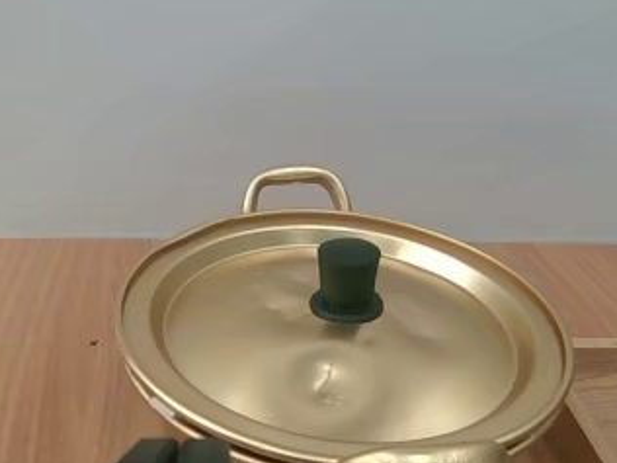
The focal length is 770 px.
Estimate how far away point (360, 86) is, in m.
0.453
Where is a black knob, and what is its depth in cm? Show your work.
Position in the image: (346, 284)
Edge pixels: (346, 237), (346, 323)
Apparent span = 323 - 237 = 86 px
Physical span: about 3.1 cm
Distance = focal length * physical span / apparent span = 770 * 3.1 / 86 = 27.8 cm
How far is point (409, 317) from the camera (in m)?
0.288
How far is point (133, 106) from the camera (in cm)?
45.0
